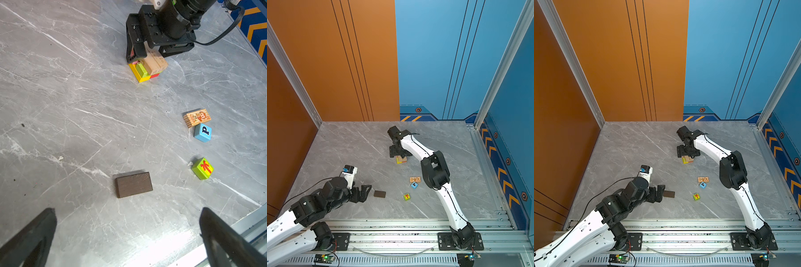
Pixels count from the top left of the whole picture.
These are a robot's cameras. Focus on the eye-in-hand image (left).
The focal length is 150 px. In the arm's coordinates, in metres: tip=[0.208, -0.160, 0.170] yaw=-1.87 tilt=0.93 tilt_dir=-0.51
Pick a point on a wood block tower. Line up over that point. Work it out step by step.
Wood block tower: pixel (147, 69)
Spot straight below the gripper: (99, 211)
Error right in the picture: about 0.079 m
Error up in the picture: about 0.255 m
Picture right, in the arm's axes = (cos(yaw), sin(yaw)) = (cos(-1.87), sin(-1.87)) = (-0.295, -0.956)
Picture up, in the arm's axes = (-sin(yaw), cos(yaw)) = (0.956, -0.295)
Move = error right * picture right + error up * picture up = 0.079 * (-0.295, -0.956) + 0.255 * (0.956, -0.295) = (0.220, -0.151) m
Target = tip + move = (0.208, -0.160) + (0.220, -0.151) = (0.428, -0.311) m
Length of the move = sqrt(0.220^2 + (-0.151)^2) = 0.267 m
Lined up to begin with (within 0.02 m)? 0.267 >= 0.02, so no
